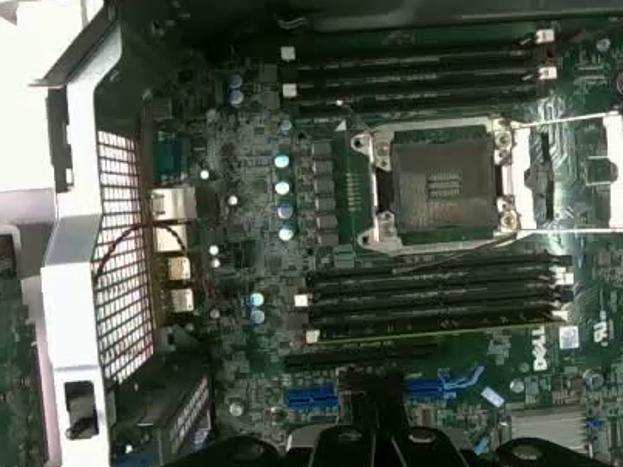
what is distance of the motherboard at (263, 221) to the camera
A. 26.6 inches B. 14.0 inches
B

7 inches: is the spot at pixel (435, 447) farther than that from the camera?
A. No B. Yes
A

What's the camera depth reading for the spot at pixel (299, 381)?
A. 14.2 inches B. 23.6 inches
A

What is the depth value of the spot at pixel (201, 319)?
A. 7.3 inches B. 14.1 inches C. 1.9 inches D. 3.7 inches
B

